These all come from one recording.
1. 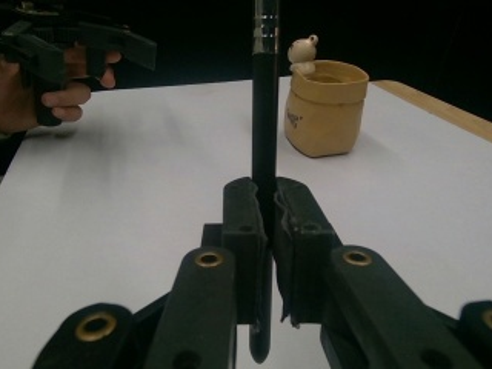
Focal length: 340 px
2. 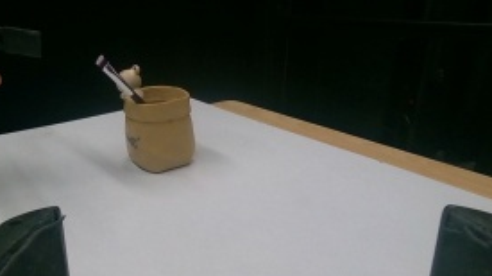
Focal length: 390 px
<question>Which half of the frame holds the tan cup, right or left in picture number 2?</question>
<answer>left</answer>
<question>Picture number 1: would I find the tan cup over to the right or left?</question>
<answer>right</answer>
